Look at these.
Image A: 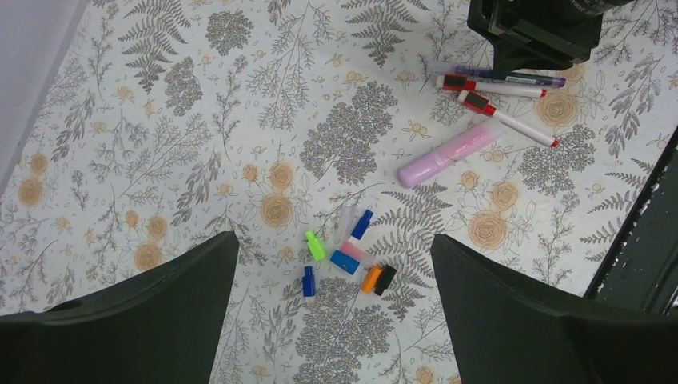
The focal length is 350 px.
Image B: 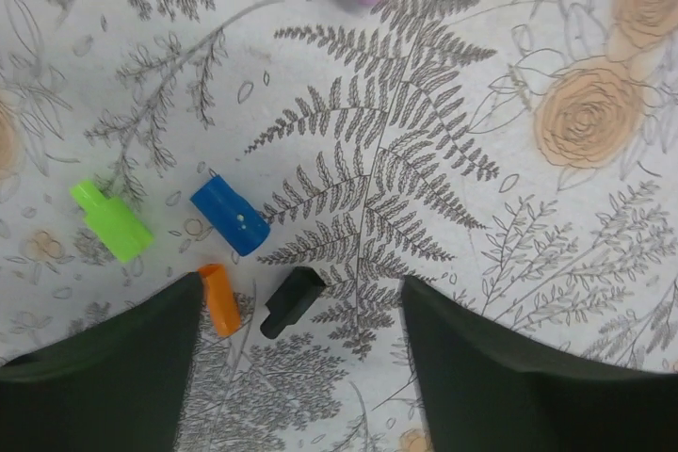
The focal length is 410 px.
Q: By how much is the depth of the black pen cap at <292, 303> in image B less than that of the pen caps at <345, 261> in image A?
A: 0.211 meters
